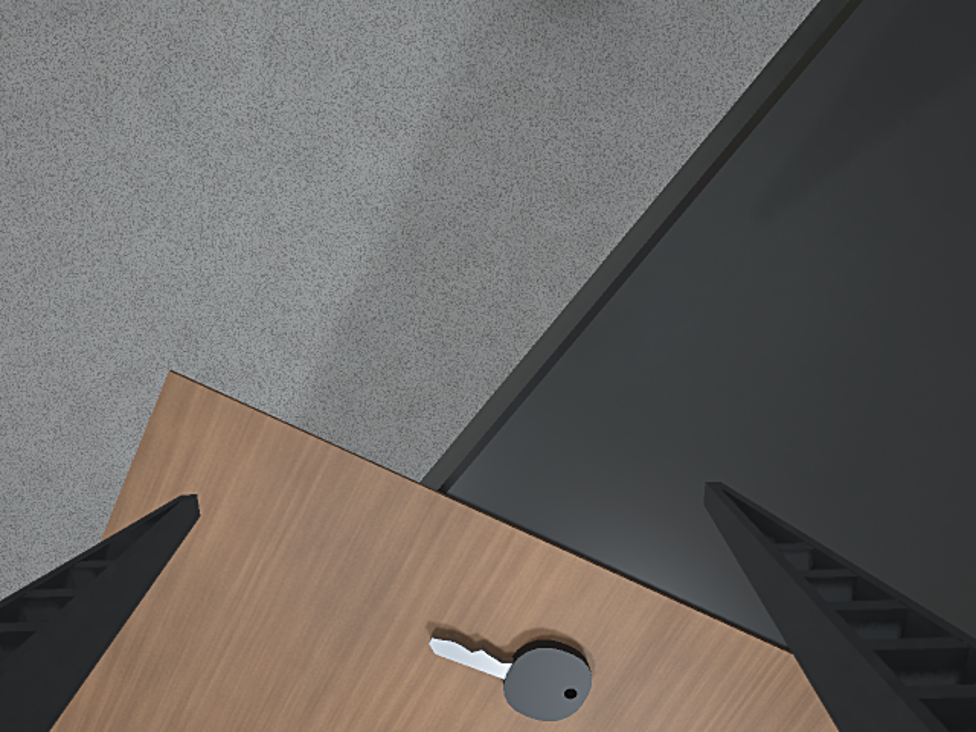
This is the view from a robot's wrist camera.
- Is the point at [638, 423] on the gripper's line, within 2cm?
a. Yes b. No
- b
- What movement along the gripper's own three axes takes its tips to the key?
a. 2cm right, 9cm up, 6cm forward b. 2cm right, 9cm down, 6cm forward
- b
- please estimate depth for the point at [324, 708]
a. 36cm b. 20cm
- b
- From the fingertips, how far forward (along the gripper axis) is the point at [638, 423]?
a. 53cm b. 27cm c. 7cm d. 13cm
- c
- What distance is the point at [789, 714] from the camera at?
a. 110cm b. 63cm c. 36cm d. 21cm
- d
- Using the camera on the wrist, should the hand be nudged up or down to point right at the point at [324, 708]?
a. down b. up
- a
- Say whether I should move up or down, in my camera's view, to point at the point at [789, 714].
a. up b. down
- b
